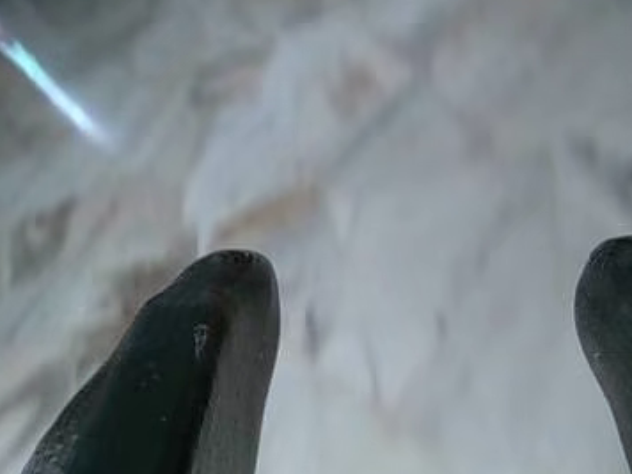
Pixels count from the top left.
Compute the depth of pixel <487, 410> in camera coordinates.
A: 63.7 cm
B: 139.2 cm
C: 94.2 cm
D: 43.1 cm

C

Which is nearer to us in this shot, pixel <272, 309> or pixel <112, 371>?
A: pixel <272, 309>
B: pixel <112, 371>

B

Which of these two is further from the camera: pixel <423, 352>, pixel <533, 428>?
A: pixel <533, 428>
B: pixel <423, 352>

B

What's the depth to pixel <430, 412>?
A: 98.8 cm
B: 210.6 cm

A

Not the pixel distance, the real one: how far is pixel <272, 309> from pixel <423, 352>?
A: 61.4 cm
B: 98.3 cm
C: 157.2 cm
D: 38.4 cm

B

